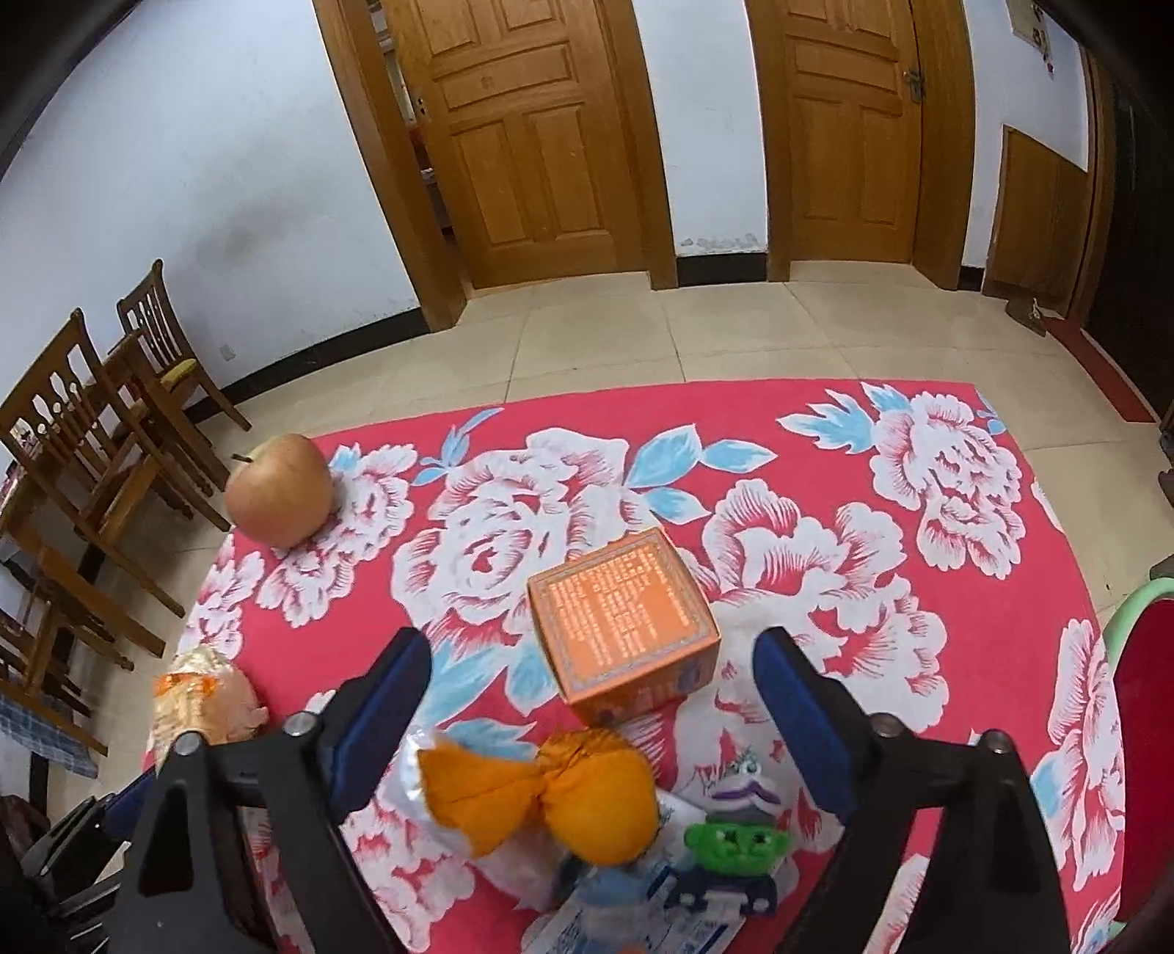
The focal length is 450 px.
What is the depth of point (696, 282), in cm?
149.1
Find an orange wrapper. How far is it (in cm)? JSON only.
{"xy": [558, 796], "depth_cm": 10.1}
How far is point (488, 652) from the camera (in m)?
0.175
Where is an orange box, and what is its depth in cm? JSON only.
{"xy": [624, 623], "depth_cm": 12.5}
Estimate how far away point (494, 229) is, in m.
1.589
